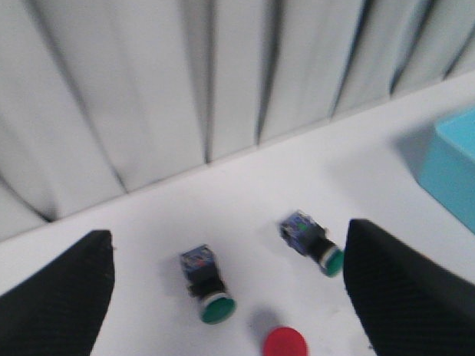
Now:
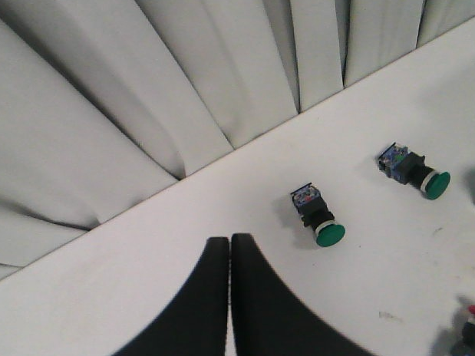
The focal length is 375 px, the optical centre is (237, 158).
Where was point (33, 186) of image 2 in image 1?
out of view
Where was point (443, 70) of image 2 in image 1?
[351, 145]
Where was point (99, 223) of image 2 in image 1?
out of view
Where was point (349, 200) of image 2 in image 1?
[245, 269]
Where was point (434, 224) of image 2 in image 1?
[331, 306]
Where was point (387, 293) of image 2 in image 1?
out of view
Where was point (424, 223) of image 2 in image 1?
[321, 304]
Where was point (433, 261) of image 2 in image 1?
[327, 350]
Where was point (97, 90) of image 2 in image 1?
out of view
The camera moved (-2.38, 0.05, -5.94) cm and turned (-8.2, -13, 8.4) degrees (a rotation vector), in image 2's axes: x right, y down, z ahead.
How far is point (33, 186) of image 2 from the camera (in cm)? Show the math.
Same point in image 1: out of view, so can't triangulate
Depth ≈ 46.4 cm
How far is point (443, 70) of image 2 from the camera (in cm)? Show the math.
Same point in image 1: (351, 145)
Lens distortion: small
With the camera's turn undone = (351, 145) rotated by (8.2, 13, -8.4) degrees = (448, 61)
Parallax in y = 61 − 70 = -9 px, too small to triangulate
Depth ≈ 55.1 cm
